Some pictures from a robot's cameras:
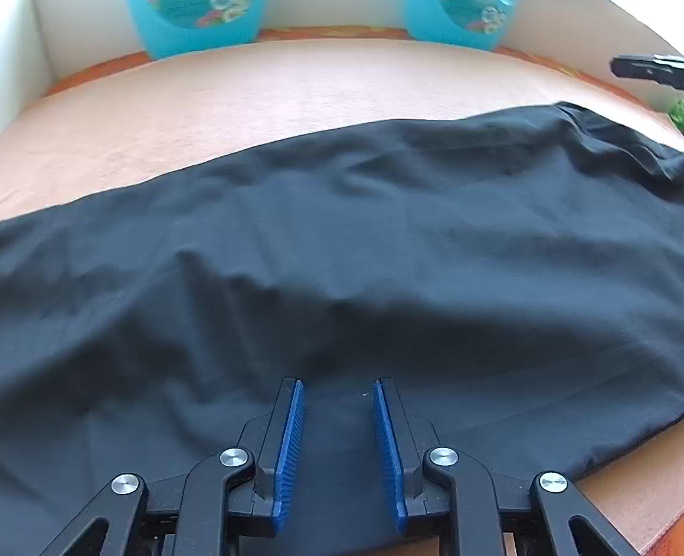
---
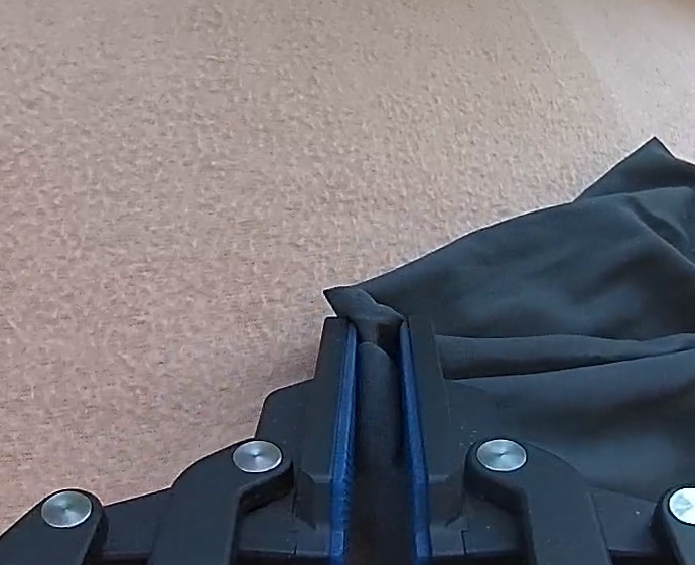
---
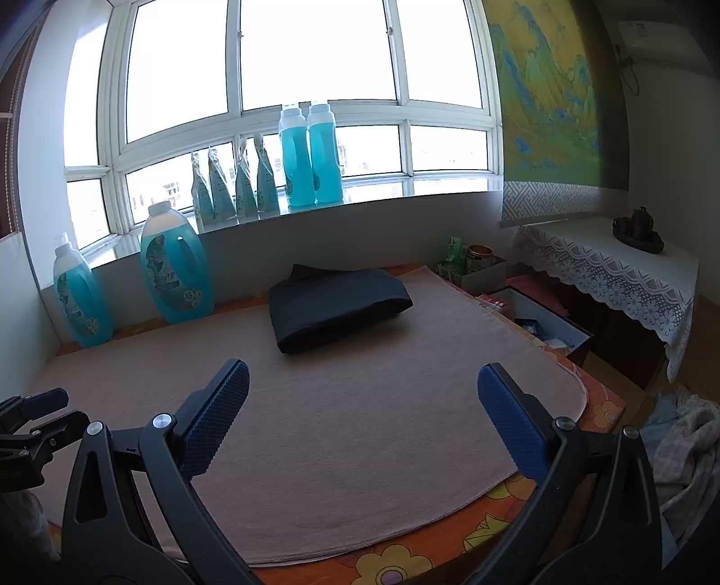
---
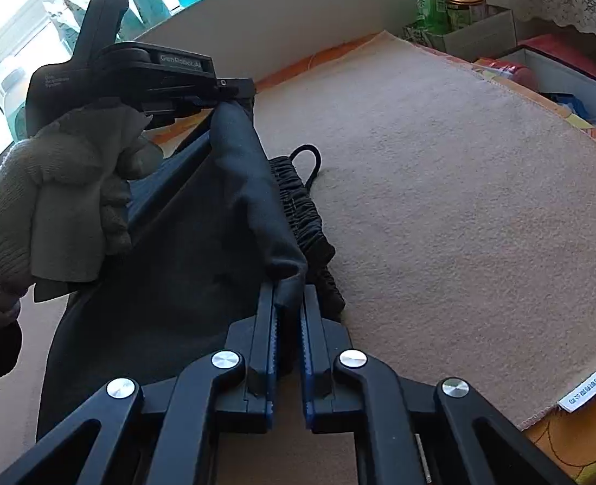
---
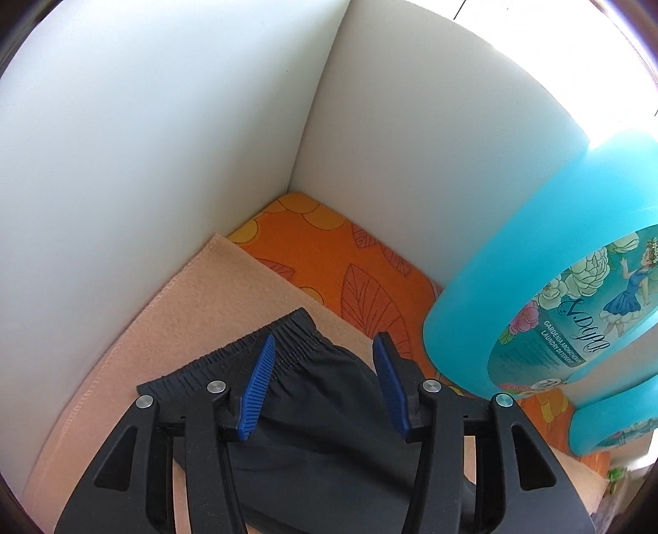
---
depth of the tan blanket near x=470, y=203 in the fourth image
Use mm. 200
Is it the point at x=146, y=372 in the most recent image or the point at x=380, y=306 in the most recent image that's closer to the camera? point at x=146, y=372 in the most recent image
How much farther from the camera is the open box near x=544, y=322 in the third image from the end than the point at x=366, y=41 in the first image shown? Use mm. 221
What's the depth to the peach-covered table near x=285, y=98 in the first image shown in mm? 261
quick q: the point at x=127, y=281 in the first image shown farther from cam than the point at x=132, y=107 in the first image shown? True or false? False
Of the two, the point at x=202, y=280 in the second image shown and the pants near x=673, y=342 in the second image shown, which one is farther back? pants near x=673, y=342 in the second image shown
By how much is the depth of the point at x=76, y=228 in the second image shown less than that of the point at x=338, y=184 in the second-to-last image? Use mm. 141
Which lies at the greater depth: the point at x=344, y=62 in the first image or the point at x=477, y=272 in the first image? point at x=344, y=62 in the first image
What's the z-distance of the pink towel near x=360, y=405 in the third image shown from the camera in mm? 322
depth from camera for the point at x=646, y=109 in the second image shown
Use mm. 256
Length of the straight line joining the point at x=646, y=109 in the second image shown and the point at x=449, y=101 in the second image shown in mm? 125
